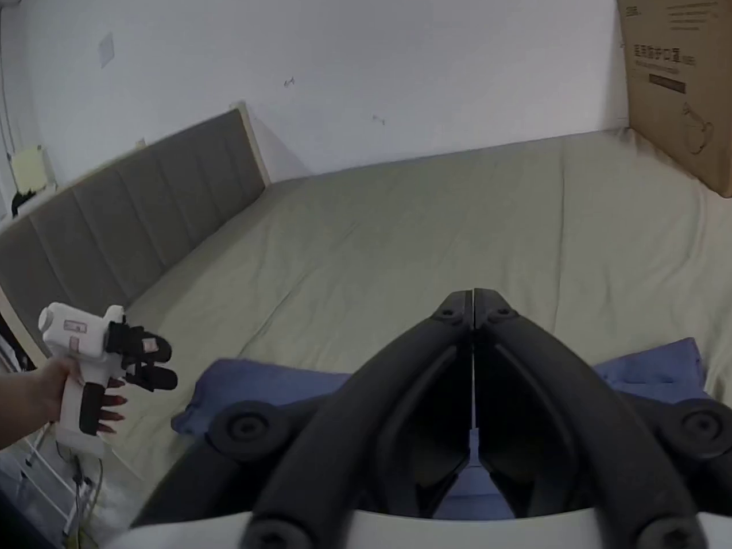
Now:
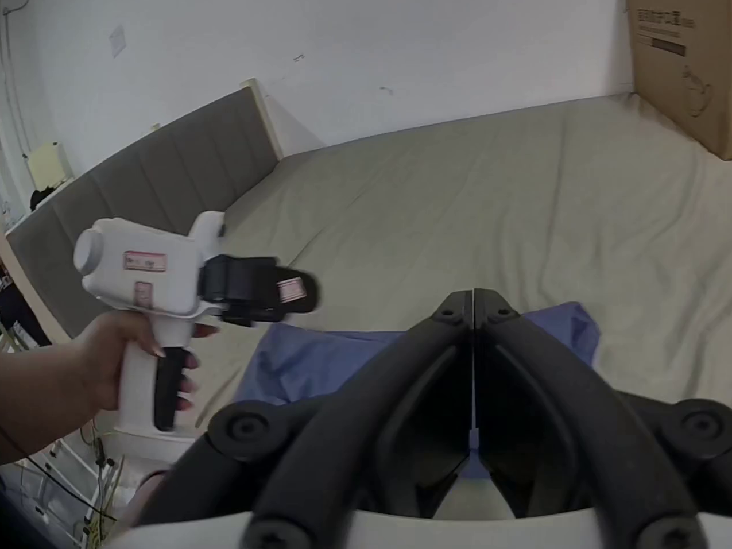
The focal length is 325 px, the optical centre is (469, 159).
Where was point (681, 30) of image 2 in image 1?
[681, 67]
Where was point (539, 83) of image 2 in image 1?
[535, 117]
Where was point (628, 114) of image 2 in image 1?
[626, 150]
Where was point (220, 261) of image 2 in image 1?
moved
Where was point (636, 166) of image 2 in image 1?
[639, 205]
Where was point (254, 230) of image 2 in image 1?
[240, 261]
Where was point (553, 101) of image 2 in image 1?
[549, 135]
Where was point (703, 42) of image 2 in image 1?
[705, 79]
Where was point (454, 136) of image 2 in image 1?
[449, 170]
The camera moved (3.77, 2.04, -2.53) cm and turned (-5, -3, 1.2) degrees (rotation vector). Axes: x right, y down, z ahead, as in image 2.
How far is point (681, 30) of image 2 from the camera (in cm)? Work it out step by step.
Match in image 1: (681, 67)
Lens distortion: too large to triangulate
Estimated depth ≈ 67.4 cm
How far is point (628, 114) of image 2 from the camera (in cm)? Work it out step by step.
Match in image 1: (626, 150)
Lens distortion: too large to triangulate
Estimated depth ≈ 91.5 cm
